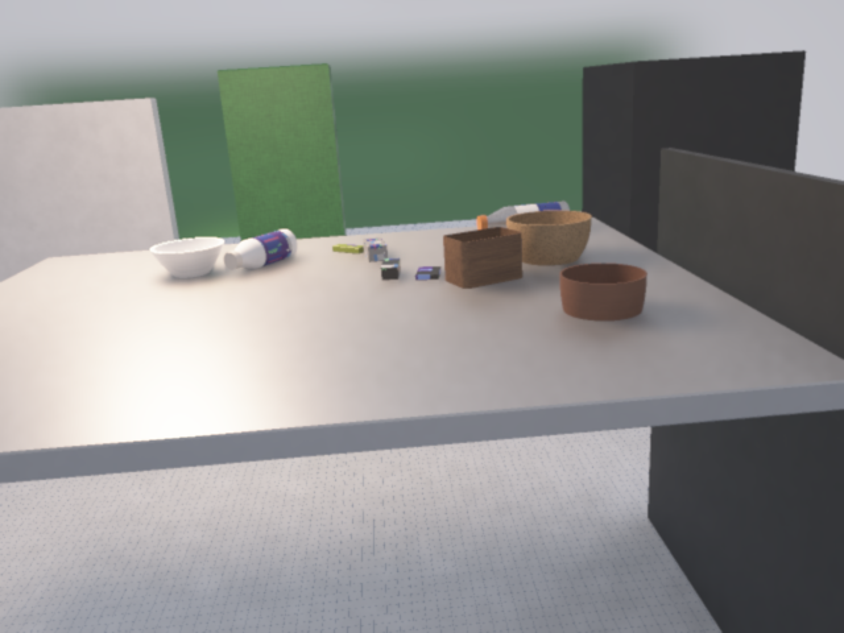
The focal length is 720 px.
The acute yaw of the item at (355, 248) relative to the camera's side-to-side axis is 34°.
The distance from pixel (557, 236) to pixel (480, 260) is 14.5 cm.
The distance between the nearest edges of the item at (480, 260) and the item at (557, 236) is 3.2 cm.
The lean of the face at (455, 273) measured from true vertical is 0°.
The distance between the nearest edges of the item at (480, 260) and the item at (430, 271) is 1.1 cm.
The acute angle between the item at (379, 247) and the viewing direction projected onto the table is 10°.
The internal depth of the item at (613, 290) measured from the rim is 4.1 cm.
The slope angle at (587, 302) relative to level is 85°.
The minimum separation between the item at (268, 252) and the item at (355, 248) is 6.7 cm.
